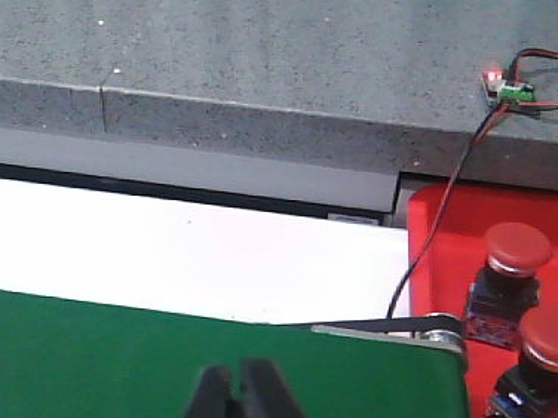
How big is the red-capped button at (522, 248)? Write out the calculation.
True size ≈ 3.5 cm
Edge pixels: (487, 248), (551, 248)
Size in the image = 551 - 487 = 64 px
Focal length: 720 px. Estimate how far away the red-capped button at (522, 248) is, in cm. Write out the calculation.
Depth = focal length * true size / size in the image = 720 * 3.5 / 64 = 39.4 cm
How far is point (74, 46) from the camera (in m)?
0.567
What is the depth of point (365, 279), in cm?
51.0
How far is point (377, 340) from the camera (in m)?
0.371
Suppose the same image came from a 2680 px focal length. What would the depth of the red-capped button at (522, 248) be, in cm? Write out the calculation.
Depth = focal length * true size / size in the image = 2680 * 3.5 / 64 = 146.6 cm
